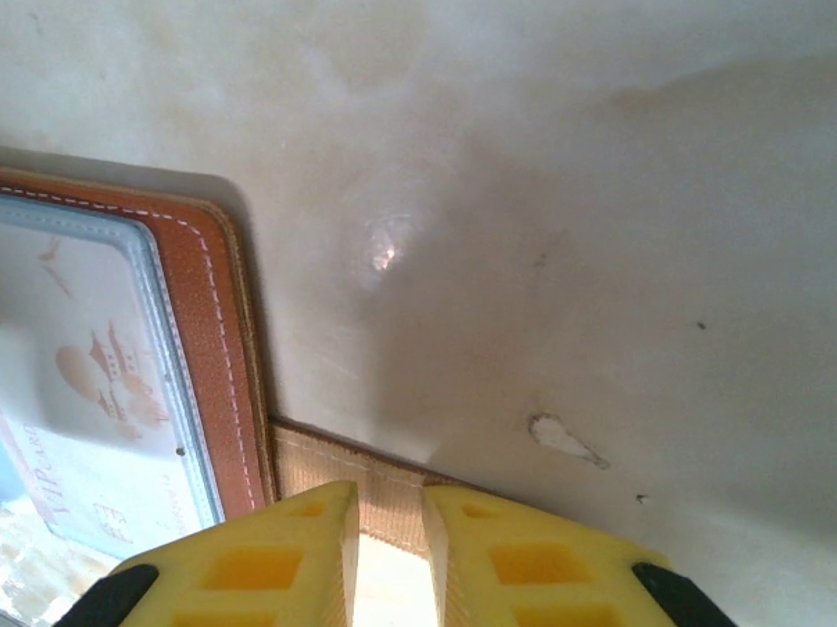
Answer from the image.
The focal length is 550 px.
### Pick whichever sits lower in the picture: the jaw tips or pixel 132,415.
the jaw tips

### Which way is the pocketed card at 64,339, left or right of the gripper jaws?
left

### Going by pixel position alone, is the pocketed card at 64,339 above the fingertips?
yes

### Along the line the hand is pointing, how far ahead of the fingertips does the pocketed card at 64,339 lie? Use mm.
18 millimeters

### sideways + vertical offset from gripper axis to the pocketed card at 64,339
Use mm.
left 61 millimeters, up 22 millimeters

